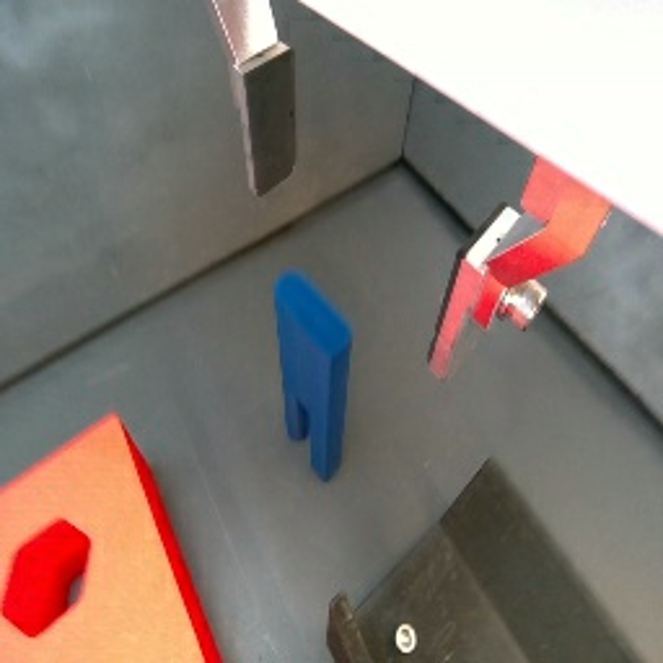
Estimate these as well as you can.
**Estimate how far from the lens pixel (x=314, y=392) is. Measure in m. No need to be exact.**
0.19

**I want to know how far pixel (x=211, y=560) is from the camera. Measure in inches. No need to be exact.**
9

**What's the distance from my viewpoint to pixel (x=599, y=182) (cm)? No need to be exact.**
7

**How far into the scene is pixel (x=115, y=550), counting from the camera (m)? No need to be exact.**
0.18

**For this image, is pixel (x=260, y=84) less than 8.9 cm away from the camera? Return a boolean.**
False

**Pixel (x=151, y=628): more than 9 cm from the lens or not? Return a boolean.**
True

